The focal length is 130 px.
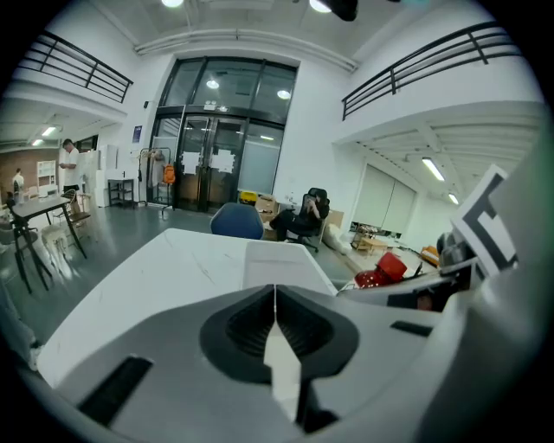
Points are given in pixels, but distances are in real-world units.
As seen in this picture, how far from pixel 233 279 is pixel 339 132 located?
3.51 metres

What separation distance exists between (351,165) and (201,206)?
3.96m

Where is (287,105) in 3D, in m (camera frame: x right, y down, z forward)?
(0.286, -2.816, 2.546)

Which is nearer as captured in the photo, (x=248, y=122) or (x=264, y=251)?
(x=264, y=251)

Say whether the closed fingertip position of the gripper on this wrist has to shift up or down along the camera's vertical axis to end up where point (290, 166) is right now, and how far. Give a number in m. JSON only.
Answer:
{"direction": "up", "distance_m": 1.326}

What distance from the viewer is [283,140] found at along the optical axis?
269.6 cm

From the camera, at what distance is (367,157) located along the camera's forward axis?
294.3 centimetres

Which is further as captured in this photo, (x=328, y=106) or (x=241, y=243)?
(x=328, y=106)

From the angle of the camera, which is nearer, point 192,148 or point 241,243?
point 241,243

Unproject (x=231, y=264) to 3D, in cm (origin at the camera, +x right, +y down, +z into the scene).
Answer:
(-14.9, 14.3, 41.5)

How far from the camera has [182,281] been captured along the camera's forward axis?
0.29 meters

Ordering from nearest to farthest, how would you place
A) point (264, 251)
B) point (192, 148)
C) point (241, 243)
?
point (264, 251) < point (241, 243) < point (192, 148)

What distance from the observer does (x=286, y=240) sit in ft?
7.13

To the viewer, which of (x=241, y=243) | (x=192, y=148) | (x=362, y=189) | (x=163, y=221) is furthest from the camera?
(x=362, y=189)

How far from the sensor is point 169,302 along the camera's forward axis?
0.22 meters

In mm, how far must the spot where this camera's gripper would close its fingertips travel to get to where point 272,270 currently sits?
203

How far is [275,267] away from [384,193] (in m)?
4.87

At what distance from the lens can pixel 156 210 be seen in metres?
2.52

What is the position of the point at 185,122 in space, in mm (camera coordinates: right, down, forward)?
(-2168, -2398, 2309)

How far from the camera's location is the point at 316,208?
200.1cm

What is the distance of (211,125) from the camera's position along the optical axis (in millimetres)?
2452

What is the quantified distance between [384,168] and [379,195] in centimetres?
87.8

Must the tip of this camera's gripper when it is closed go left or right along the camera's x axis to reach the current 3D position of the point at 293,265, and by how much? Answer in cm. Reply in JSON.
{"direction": "right", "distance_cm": 4.0}

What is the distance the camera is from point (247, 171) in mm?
2956

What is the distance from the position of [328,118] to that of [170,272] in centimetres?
383.2

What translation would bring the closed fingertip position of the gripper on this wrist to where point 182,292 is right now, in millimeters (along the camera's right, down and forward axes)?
(-236, 120, 145)

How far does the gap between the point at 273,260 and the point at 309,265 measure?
0.332 feet
